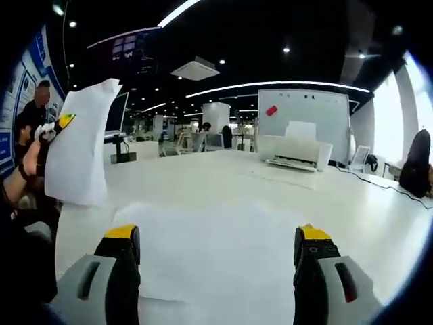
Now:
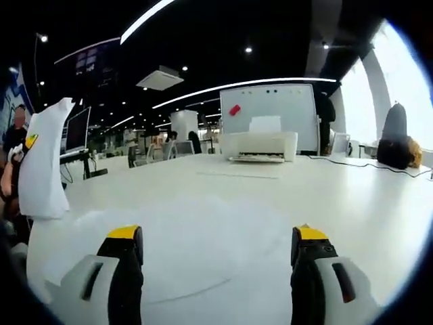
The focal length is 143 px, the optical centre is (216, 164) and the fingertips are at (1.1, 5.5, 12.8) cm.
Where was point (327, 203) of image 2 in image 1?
[351, 219]
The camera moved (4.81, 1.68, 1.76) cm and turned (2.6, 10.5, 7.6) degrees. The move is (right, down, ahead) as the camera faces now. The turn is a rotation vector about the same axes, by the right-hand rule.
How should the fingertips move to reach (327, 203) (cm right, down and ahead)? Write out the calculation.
Match in image 1: (351, 219)
Lens distortion: too large to triangulate
Estimated depth: about 19.9 cm
Right of the camera: about 20.7 cm
Down from the camera: about 7.3 cm
From the fingertips = (right, down, depth) - fingertips = (20.7, 7.3, 19.9) - (1.1, 5.5, 12.8) = (19.6, 1.8, 7.1) cm
Between the fingers? no
